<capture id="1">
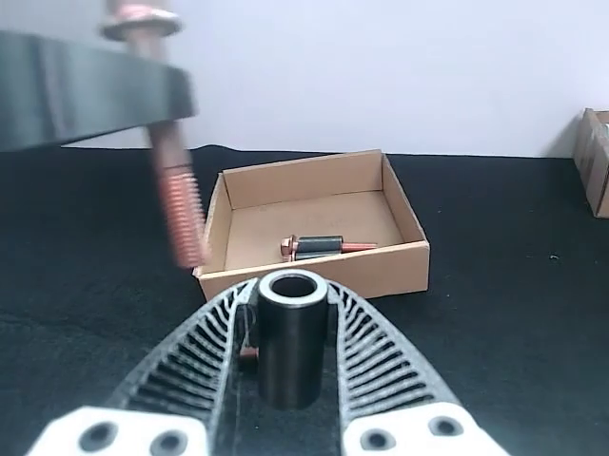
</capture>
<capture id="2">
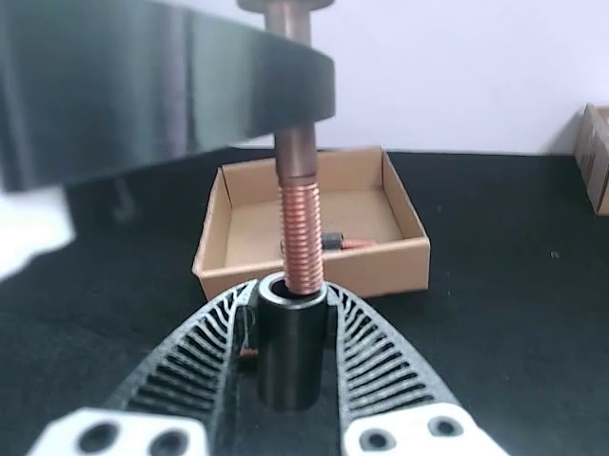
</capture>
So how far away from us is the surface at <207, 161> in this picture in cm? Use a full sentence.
The surface at <207, 161> lies at roughly 52 cm from the camera.
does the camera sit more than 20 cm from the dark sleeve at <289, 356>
No.
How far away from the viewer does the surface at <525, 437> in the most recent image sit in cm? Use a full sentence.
The distance from the camera to the surface at <525, 437> in the most recent image comes out to 21 cm.
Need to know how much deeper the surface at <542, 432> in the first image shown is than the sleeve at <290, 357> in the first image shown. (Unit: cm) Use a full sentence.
The surface at <542, 432> in the first image shown sits deeper in the scene than the sleeve at <290, 357> in the first image shown, by 9 cm.
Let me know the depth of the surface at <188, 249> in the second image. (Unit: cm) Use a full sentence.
The distance between the lens and the surface at <188, 249> in the second image is 37 cm.
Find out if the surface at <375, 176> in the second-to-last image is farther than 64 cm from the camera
No.
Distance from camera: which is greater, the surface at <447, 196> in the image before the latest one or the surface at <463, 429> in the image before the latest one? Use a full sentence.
Of the surface at <447, 196> in the image before the latest one and the surface at <463, 429> in the image before the latest one, the one farther from the camera is the surface at <447, 196> in the image before the latest one.
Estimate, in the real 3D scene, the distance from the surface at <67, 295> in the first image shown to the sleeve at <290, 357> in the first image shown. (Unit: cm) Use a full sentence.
The estimated distance from the sleeve at <290, 357> in the first image shown to the surface at <67, 295> in the first image shown is 29 cm.
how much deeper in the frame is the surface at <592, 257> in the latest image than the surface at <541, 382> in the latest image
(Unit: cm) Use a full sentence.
The distance from the camera to the surface at <592, 257> in the latest image exceeds that to the surface at <541, 382> in the latest image by 7 cm.
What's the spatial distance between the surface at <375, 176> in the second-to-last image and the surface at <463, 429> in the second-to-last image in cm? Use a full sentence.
The surface at <375, 176> in the second-to-last image and the surface at <463, 429> in the second-to-last image are 35 cm apart.
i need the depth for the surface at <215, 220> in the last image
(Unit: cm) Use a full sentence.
Looking through the camera, the surface at <215, 220> in the last image is about 35 cm away.
